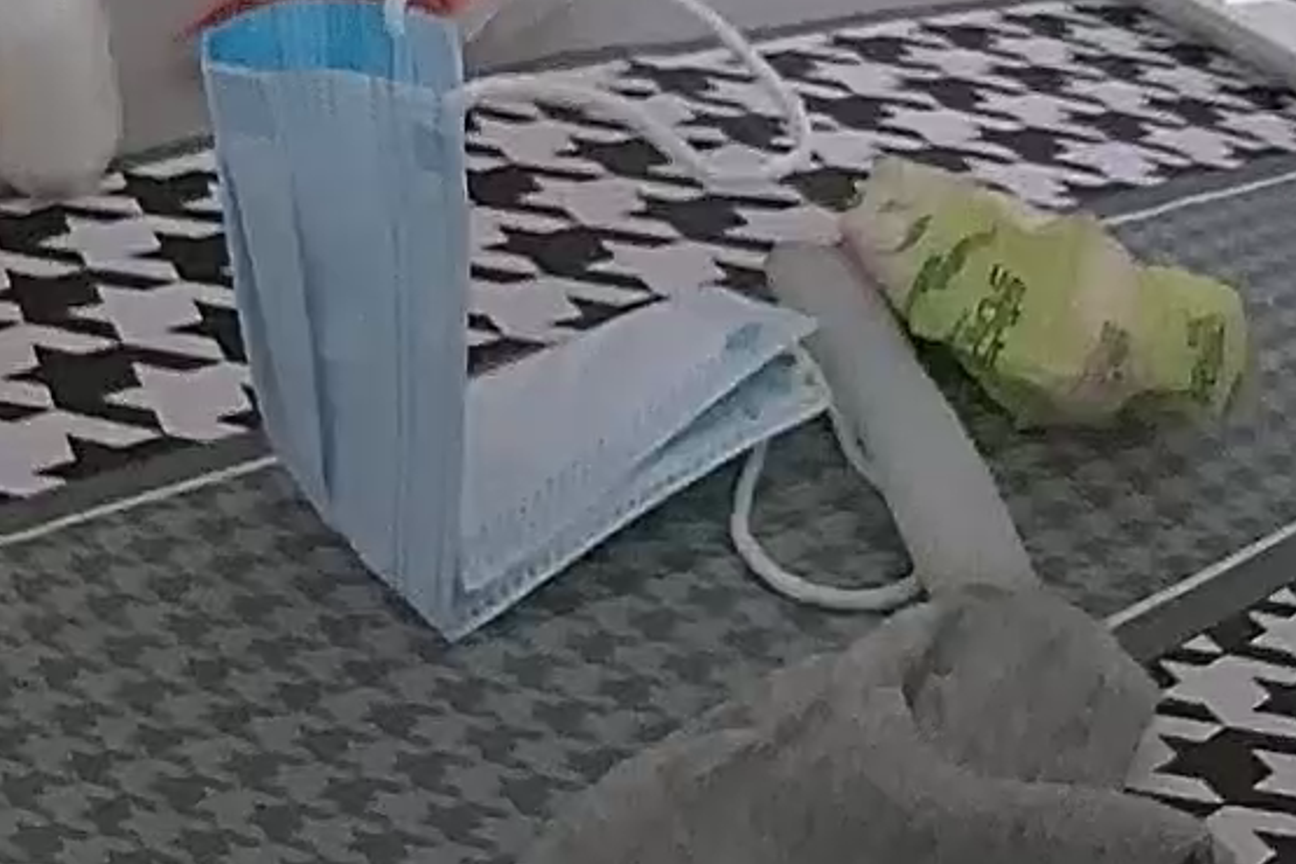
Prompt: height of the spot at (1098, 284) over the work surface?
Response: ~3.2 centimetres

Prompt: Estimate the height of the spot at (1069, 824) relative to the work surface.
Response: ~2.8 centimetres

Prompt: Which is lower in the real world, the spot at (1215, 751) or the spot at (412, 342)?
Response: the spot at (1215, 751)

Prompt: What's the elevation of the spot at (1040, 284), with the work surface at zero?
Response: ~3.0 centimetres

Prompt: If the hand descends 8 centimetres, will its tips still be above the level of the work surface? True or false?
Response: false

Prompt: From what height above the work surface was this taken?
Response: ~16.8 centimetres

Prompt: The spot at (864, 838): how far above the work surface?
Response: ~1.6 centimetres

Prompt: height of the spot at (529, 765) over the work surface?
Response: ~0.0 centimetres

